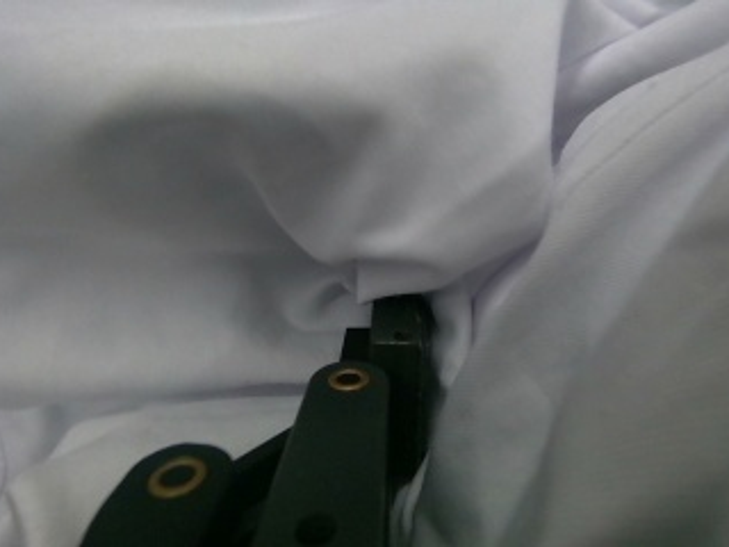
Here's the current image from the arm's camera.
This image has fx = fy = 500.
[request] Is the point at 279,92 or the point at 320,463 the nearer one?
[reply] the point at 320,463
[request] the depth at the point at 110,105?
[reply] 9.3 centimetres
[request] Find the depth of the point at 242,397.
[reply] 11.5 centimetres
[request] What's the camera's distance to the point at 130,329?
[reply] 11.6 centimetres
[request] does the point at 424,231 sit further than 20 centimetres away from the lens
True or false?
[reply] false
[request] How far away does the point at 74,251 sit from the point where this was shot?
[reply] 11.5 centimetres
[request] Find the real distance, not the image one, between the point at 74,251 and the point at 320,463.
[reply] 8.7 centimetres
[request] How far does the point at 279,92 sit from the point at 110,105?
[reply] 3.1 centimetres
